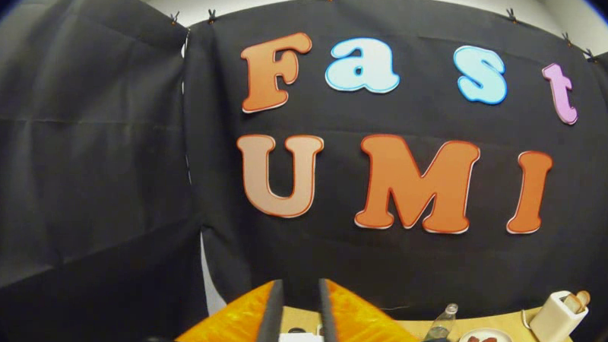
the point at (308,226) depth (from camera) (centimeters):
82.0
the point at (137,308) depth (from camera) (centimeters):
57.4
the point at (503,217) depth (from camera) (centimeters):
55.0
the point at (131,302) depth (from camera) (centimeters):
54.8
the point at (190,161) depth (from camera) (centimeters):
101.3
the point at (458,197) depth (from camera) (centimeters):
60.5
